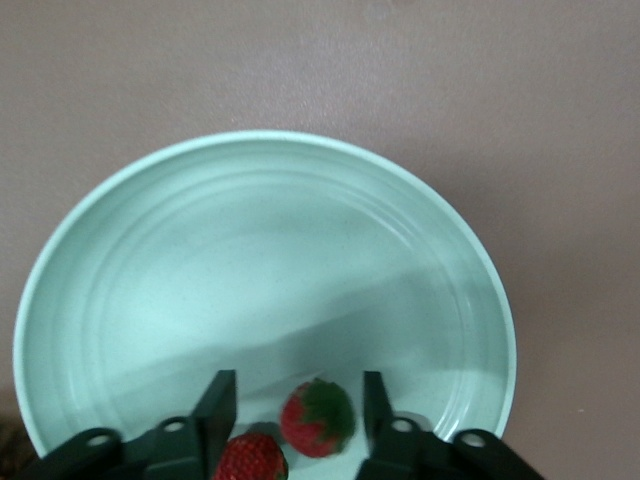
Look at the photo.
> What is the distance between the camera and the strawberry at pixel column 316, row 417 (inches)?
It's about 6.0 in away.
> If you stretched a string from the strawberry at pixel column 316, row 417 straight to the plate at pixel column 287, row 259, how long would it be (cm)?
My estimate is 6.4 cm.
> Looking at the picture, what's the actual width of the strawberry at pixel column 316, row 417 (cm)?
Probably around 2.9 cm.
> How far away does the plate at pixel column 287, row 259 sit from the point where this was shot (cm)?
Somewhere near 16.5 cm.
